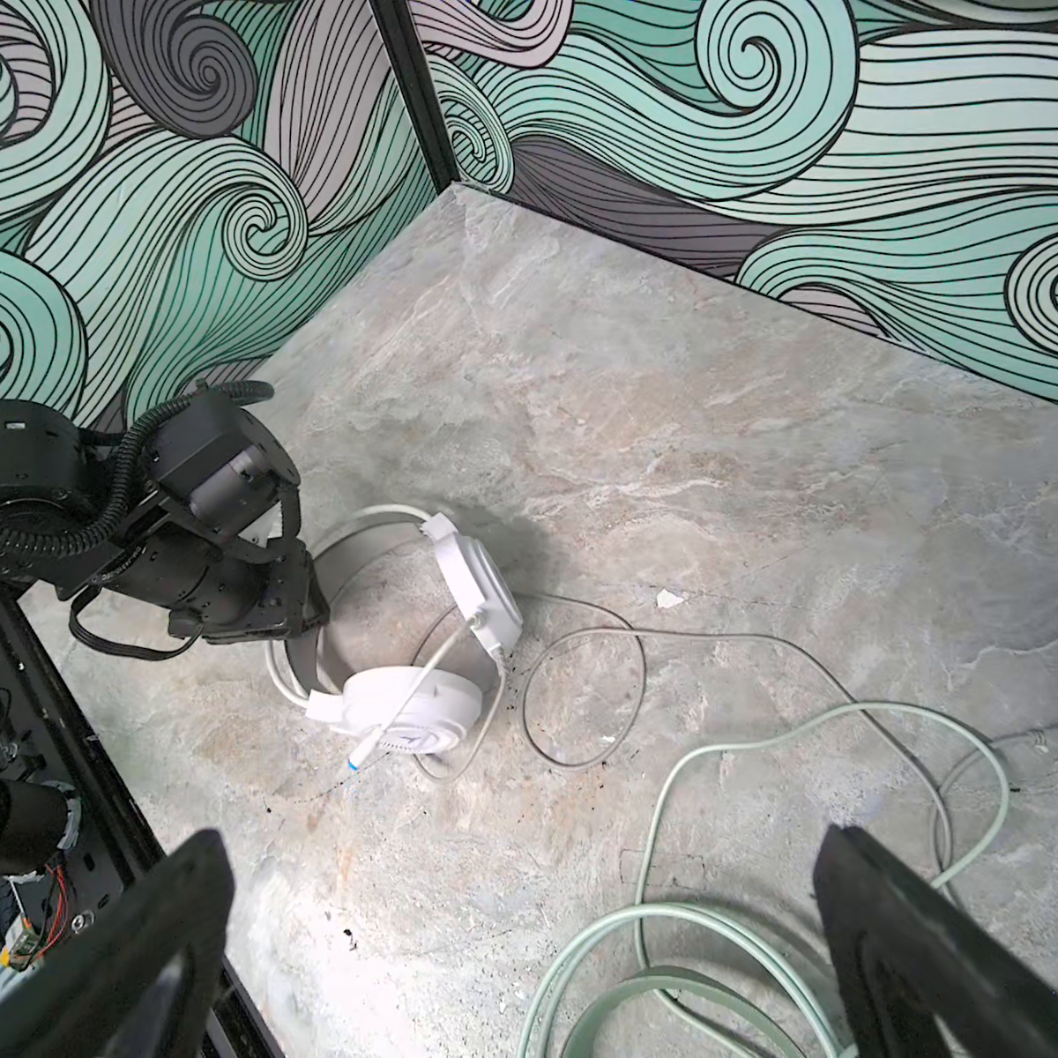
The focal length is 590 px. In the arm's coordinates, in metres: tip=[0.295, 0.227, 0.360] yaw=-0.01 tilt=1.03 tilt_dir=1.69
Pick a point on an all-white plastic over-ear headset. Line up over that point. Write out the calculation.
All-white plastic over-ear headset: pixel (413, 707)
Spot straight below the gripper: (627, 894)
Gap right in the picture ≈ -0.124 m
Gap up in the picture ≈ 0.098 m
Picture right, in the arm's axes = (cos(yaw), sin(yaw)) = (cos(-0.01), sin(-0.01)) = (1.000, -0.010)
Picture up, in the arm's axes = (-sin(yaw), cos(yaw)) = (0.010, 1.000)
Move = gap right * picture right + gap up * picture up = -0.124 * (1.000, -0.010) + 0.098 * (0.010, 1.000) = (-0.123, 0.099) m
Target = tip + move = (0.295, 0.227) + (-0.123, 0.099) = (0.172, 0.326) m
Distance to move = sqrt((-0.123)^2 + 0.099^2) = 0.158 m
Lined up already (within 0.02 m)? 0.158 >= 0.02, so no
